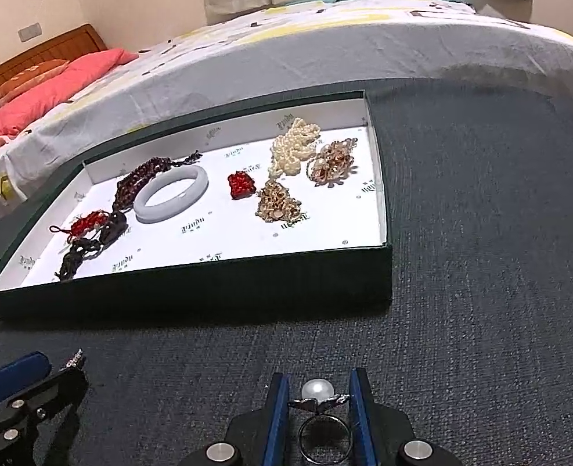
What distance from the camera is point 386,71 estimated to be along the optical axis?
462 millimetres

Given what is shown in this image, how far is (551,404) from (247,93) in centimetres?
54.6

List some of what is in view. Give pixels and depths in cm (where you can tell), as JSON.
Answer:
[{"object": "tray", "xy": [198, 290], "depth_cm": 17.1}, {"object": "pearl ring", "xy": [321, 420]}]

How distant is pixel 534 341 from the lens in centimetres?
12.4

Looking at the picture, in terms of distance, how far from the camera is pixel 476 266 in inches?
6.52

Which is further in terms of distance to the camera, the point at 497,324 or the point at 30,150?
the point at 30,150

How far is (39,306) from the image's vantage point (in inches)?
8.12

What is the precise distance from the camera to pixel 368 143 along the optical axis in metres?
0.286

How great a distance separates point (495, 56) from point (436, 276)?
1.407ft

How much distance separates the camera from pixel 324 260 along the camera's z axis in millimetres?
148

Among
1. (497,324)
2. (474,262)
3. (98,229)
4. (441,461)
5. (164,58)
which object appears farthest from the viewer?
(164,58)

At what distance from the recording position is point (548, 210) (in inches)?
7.35

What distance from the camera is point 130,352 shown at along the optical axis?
176 mm

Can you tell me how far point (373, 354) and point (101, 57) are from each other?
5.934ft

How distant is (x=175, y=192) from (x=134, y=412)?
0.200 metres

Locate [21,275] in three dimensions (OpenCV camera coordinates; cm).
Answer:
(-25.9, 2.7, 27.5)

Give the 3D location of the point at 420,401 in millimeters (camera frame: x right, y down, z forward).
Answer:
(52, 64, 120)

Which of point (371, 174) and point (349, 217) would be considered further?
point (371, 174)
